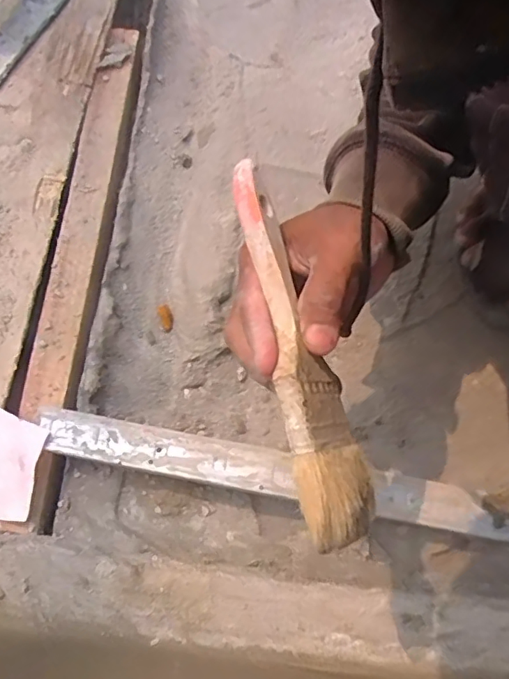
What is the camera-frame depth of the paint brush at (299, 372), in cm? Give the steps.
Edge pixels: (249, 160), (336, 551)
True span parallel to the image plane ≈ 20.2 cm
Span in pixels = √((336 - 249)² + (551 - 160)²) = 401 px
Focal length ≈ 540 px
Depth = focal length · true span / span in pixels = 540 · 20.2 / 401 = 27.2 cm
